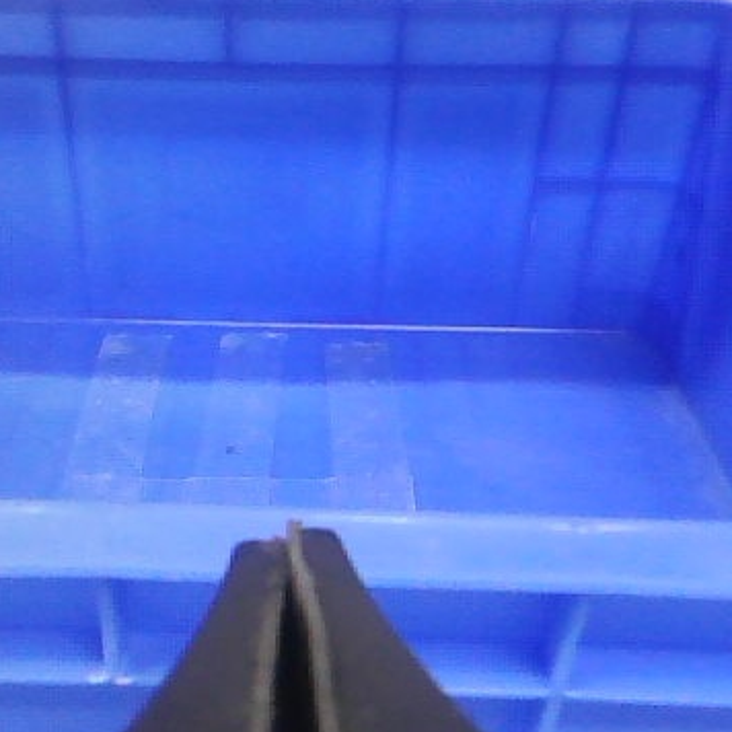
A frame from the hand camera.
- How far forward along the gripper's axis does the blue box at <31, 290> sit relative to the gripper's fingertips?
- 13.9 inches.
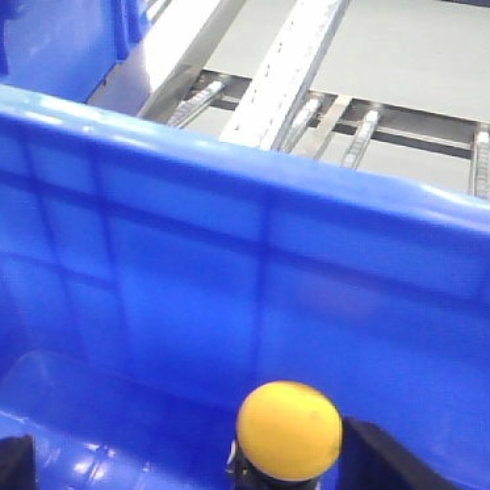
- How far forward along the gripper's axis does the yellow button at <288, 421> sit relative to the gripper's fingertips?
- 4.3 inches.
